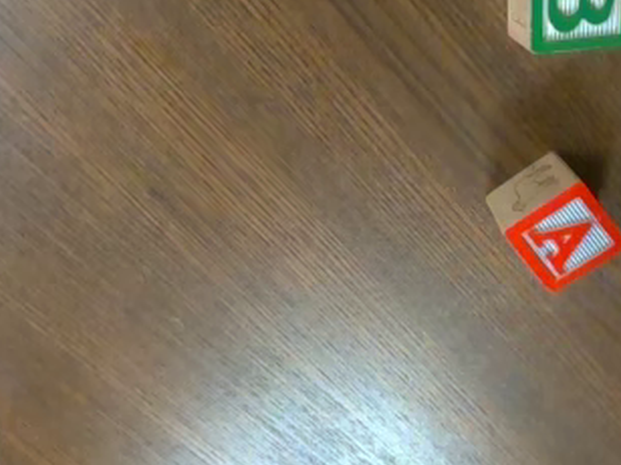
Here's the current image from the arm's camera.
which of the spot at pixel (452,63) and the spot at pixel (158,286) does the camera see from farther away -> the spot at pixel (158,286)
Give the depth of the spot at pixel (430,89) relative to the camera. -> ~226 millimetres
Measured from the camera, is the spot at pixel (440,190) farther than the spot at pixel (267,397)? (Y/N) -> N
i need the depth for the spot at pixel (178,308) -> ~271 millimetres
